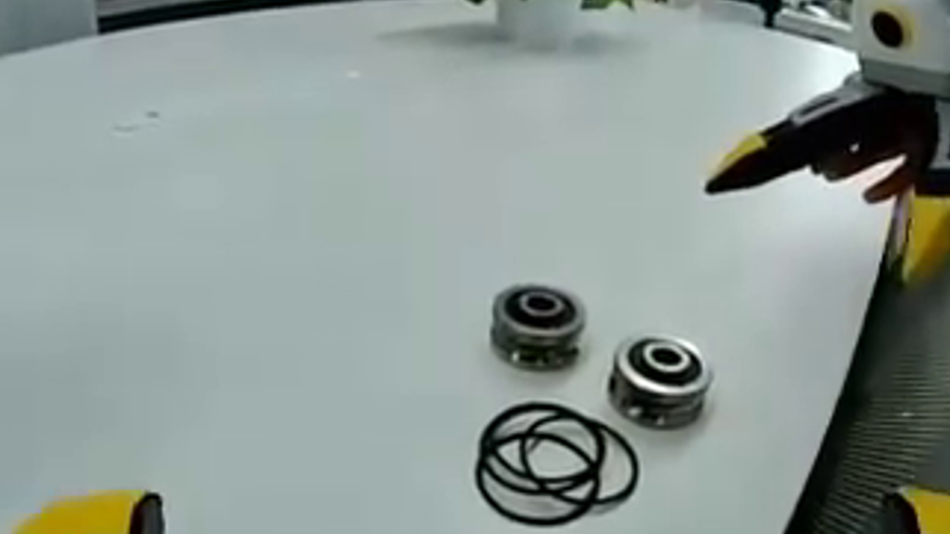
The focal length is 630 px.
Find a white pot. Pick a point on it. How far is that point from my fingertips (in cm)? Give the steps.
Where the fingertips would meet: at (571, 511), depth ≈ 11.6 cm
White pot: at (544, 16), depth ≈ 93.8 cm
Forward = object depth - fingertip depth = 93.8 - 11.6 = 82.2 cm
Right of the fingertips ≈ -1.8 cm
Down from the fingertips ≈ -37.1 cm
Straight-line distance = sqrt(forward^2 + right^2 + down^2) = sqrt(82.2^2 + (-1.8)^2 + (-37.1)^2) = 90.2 cm
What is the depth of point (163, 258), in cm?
30.6
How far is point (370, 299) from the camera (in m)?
0.300
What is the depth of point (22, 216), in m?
0.321
